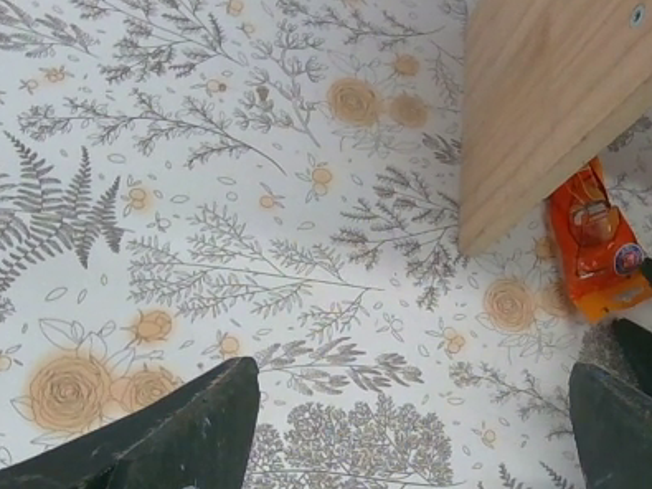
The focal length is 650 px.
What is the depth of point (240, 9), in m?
0.46
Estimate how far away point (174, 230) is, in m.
0.40
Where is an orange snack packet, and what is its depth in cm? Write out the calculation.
Position in the image: (601, 256)
Endpoints: (560, 257), (629, 225)
Size in pixels = √((629 - 560)² + (257 - 225)²) = 76 px
Actual size ≈ 5.4 cm
Distance from the camera = focal length × actual size / size in pixels = 650 × 5.4 / 76 = 46.2 cm
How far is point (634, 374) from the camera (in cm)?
44.9
